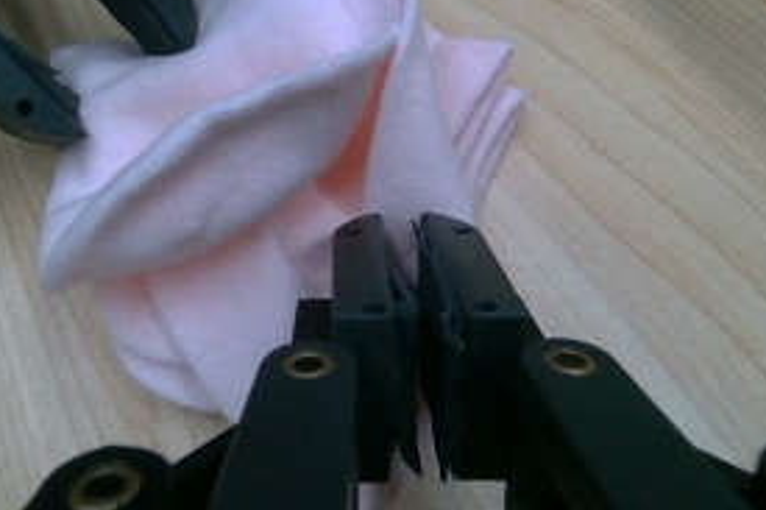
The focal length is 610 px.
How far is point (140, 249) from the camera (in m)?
0.09
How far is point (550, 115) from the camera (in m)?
0.14
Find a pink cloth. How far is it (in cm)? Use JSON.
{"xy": [327, 115], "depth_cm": 9.7}
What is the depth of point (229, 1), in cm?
11.1
